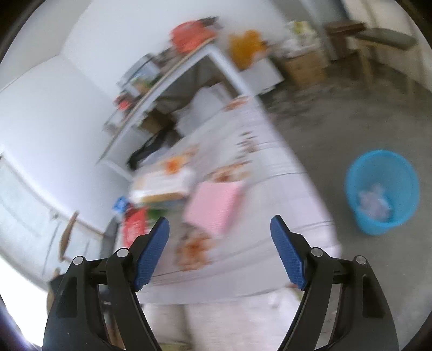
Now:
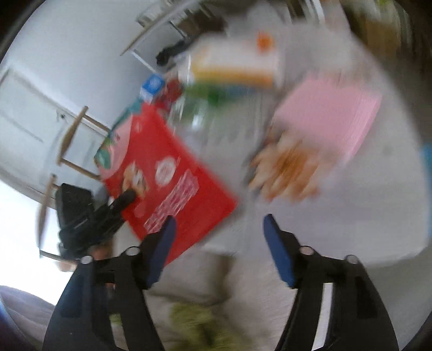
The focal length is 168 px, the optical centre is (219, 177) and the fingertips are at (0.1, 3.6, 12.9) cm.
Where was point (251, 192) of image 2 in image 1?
[178, 268]
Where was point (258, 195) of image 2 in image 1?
[181, 269]
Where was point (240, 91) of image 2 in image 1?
[169, 204]
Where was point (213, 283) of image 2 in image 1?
[182, 330]
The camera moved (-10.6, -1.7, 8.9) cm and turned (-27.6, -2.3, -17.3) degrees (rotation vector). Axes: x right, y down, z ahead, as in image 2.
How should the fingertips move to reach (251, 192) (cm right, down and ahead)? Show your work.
Same point in image 1: (178, 268)
Lens distortion: too large to triangulate
Depth ~ 16.7 cm
Right of the camera = (x - centre x) * depth / focal length = (251 - 219) * 16.7 / 168 = 3.2 cm
Down from the camera = (y - centre y) * depth / focal length = (192 - 177) * 16.7 / 168 = 1.5 cm
From the fingertips = (right, down, depth) - fingertips = (3.2, 1.5, 16.7) - (0.1, 3.6, 12.9) = (3.1, -2.1, 3.8) cm
Would closing now pinch that exact spot? no
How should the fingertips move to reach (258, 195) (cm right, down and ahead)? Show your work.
Same point in image 1: (181, 269)
Lens distortion: too large to triangulate
Depth ~ 16.1 cm
Right of the camera = (x - centre x) * depth / focal length = (258 - 219) * 16.1 / 168 = 3.7 cm
Down from the camera = (y - centre y) * depth / focal length = (195 - 177) * 16.1 / 168 = 1.7 cm
From the fingertips = (right, down, depth) - fingertips = (3.7, 1.7, 16.1) - (0.1, 3.6, 12.9) = (3.6, -1.9, 3.2) cm
Would closing now pinch that exact spot? no
